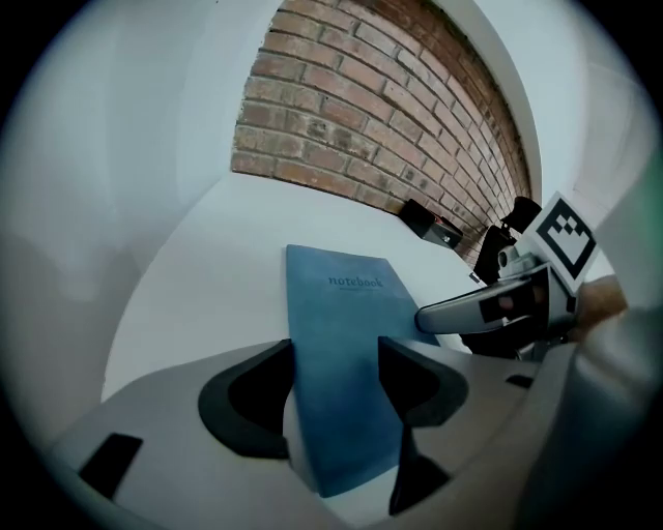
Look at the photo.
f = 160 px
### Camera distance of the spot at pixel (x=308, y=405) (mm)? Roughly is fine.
approx. 74 millimetres

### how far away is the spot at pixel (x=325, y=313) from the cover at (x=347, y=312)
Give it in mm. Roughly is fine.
approx. 17 millimetres

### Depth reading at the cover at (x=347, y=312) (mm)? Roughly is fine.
approx. 120 millimetres

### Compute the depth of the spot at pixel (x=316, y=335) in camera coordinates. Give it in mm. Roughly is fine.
approx. 104 millimetres

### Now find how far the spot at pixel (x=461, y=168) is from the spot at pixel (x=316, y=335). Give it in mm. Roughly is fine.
approx. 764 millimetres

